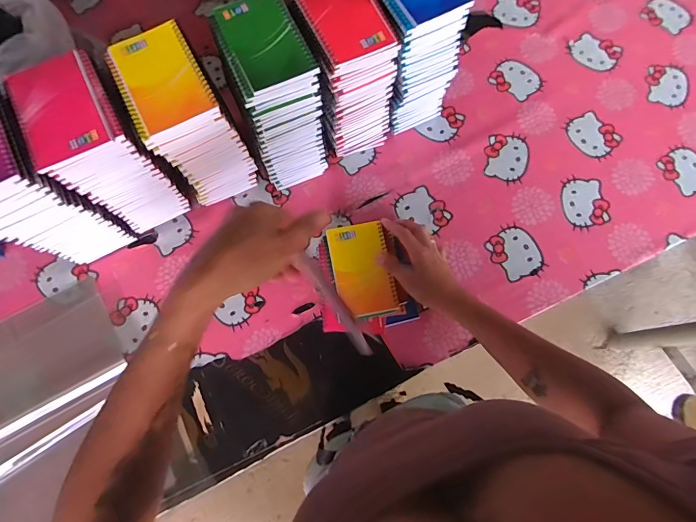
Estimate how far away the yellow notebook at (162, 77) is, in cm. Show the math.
Edge pixels: (141, 33), (184, 122)
True span ≈ 11.1 cm
Span in the image = √((184 − 141)² + (122 − 33)²) = 99 px
Focal length ≈ 400 px
Distance = focal length × true span / span in the image = 400 × 11.1 / 99 = 44.8 cm
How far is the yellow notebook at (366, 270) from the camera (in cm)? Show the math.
Edge pixels: (352, 224), (373, 317)
True span ≈ 13.5 cm
Span in the image = √((373 − 352)² + (317 − 224)²) = 95 px
Distance = focal length × true span / span in the image = 400 × 13.5 / 95 = 56.8 cm
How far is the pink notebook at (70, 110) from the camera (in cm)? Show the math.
Edge pixels: (42, 63), (81, 154)
True span ≈ 10.7 cm
Span in the image = √((81 − 42)² + (154 − 63)²) = 99 px
Distance = focal length × true span / span in the image = 400 × 10.7 / 99 = 43.2 cm
